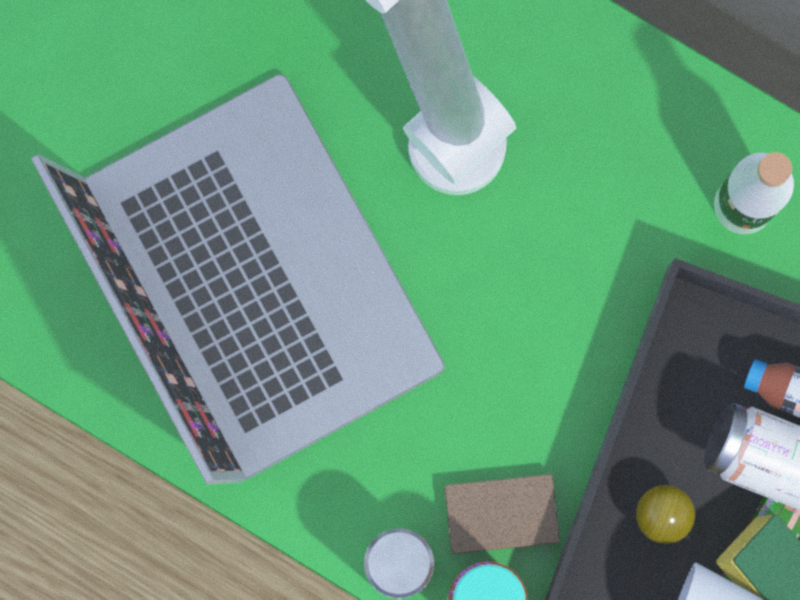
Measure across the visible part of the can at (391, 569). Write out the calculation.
Real size ≈ 6.5 cm
Opposite edges: (374, 587), (423, 538)
Size in pixels = √((423 - 374)² + (587 - 538)²) = 69 px
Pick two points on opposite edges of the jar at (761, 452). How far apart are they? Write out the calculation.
Real size ≈ 7.3 cm
Opposite edges: (748, 488), (776, 417)
Size in pixels = √((776 - 748)² + (488 - 417)²) = 76 px
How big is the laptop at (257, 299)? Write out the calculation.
Real size ≈ 34.4 cm
Opposite edges: (168, 132), (330, 433)
Size in pixels = √((330 - 168)² + (433 - 132)²) = 342 px
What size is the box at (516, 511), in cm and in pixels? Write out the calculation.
Real size ≈ 10.5 cm
Opposite edges: (448, 519), (555, 508)
Size in pixels = √((555 - 448)² + (519 - 508)²) = 108 px
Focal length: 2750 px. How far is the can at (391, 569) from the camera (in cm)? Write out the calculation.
Depth = focal length × real size / size in pixels = 2750 × 6.5 / 69 = 259.1 cm
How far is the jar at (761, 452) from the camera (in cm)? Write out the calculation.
Depth = focal length × real size / size in pixels = 2750 × 7.3 / 76 = 264.1 cm
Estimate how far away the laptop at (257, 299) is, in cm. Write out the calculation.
Depth = focal length × real size / size in pixels = 2750 × 34.4 / 342 = 276.6 cm
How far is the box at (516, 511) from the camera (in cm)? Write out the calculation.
Depth = focal length × real size / size in pixels = 2750 × 10.5 / 108 = 267.4 cm
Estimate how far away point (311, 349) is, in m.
2.732
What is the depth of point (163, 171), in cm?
275.2
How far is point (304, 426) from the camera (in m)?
2.724
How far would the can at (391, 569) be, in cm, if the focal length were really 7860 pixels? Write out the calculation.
Depth = focal length × real size / size in pixels = 7860 × 6.5 / 69 = 740.4 cm
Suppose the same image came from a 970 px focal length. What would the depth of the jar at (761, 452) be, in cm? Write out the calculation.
Depth = focal length × real size / size in pixels = 970 × 7.3 / 76 = 93.2 cm
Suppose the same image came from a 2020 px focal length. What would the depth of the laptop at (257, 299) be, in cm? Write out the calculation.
Depth = focal length × real size / size in pixels = 2020 × 34.4 / 342 = 203.2 cm
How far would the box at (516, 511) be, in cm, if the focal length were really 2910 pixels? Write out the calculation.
Depth = focal length × real size / size in pixels = 2910 × 10.5 / 108 = 282.9 cm
